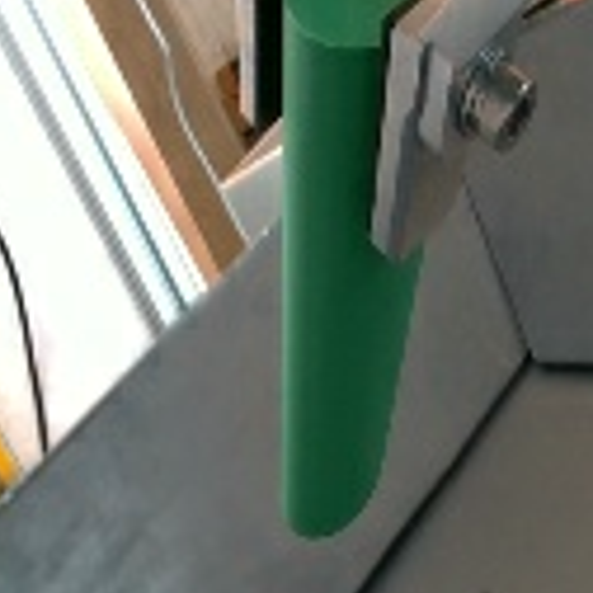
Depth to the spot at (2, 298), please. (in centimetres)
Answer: I'd estimate 58.7 centimetres.
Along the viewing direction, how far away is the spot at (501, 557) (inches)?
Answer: About 16.4 inches from the camera.
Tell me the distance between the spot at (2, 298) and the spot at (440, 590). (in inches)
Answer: 14.9 inches
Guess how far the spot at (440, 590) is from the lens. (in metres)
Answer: The spot at (440, 590) sits about 0.429 metres away.
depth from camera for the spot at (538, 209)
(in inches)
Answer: Approximately 21.3 inches.
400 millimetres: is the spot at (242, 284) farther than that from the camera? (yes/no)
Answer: yes
